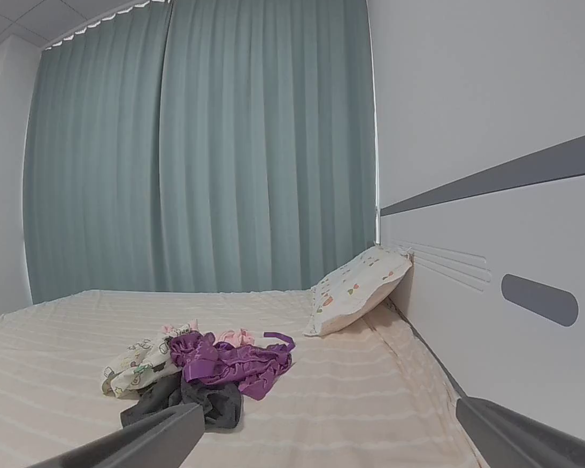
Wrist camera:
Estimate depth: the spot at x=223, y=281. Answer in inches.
77.6 in
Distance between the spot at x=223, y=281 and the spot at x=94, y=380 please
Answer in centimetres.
138.5 cm
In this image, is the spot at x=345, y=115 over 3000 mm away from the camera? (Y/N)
N
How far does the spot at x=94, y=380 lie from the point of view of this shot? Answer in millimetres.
587 mm
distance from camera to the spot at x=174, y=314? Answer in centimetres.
117.9 cm
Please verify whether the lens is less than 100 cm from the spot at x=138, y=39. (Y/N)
N
